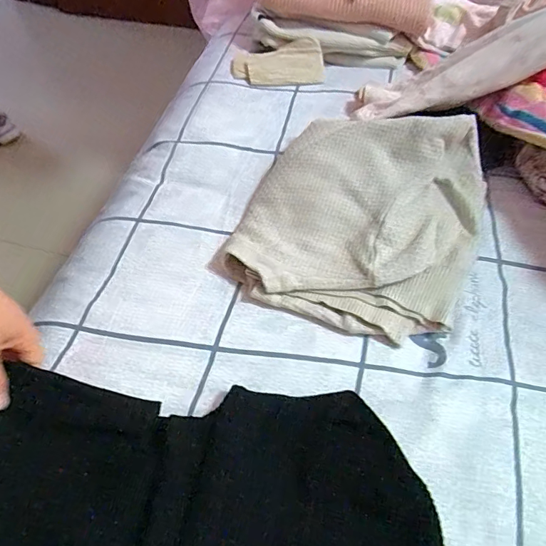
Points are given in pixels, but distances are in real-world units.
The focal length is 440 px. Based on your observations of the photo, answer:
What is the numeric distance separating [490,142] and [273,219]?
335 mm

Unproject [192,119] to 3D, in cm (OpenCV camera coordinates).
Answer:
(-12.2, -23.2, 66.1)

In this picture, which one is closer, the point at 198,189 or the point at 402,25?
the point at 198,189

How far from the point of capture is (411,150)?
20.27 inches

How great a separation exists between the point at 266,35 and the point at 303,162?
1.077ft

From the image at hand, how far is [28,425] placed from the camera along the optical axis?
1.194 feet

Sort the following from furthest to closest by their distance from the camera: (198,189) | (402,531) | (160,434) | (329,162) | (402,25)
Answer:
(402,25) > (198,189) > (329,162) > (160,434) > (402,531)

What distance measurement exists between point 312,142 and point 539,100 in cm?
28.4

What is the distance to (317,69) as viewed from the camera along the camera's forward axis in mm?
701

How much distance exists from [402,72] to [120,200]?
1.662 ft

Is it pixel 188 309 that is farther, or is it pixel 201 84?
pixel 201 84

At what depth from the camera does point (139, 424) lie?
0.381 m

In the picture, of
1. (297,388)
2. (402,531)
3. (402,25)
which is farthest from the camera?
(402,25)

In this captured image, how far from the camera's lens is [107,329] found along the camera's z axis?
1.482 feet

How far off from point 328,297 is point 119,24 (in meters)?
2.180

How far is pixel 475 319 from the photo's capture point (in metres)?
0.465

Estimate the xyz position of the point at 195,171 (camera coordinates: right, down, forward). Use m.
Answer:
(-0.106, -0.139, 0.600)

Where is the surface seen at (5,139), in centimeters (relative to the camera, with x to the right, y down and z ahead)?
(-84.4, -42.2, 138.2)

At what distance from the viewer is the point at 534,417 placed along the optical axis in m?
0.407

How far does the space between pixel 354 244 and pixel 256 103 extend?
333mm

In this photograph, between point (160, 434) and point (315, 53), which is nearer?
point (160, 434)

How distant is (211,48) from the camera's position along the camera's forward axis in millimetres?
780

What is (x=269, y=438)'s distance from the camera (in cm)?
38.1
